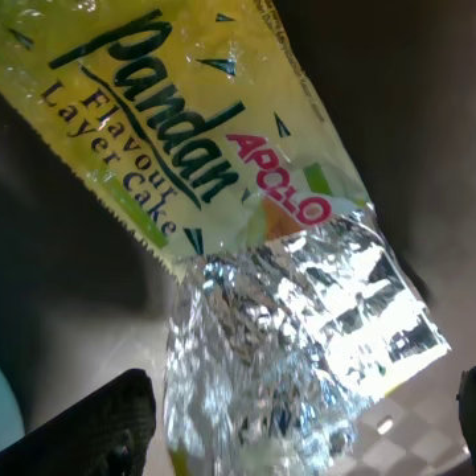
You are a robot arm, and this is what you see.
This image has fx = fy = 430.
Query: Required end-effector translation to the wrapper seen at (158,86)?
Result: 0.03 m left; 0.06 m up; 0.02 m forward
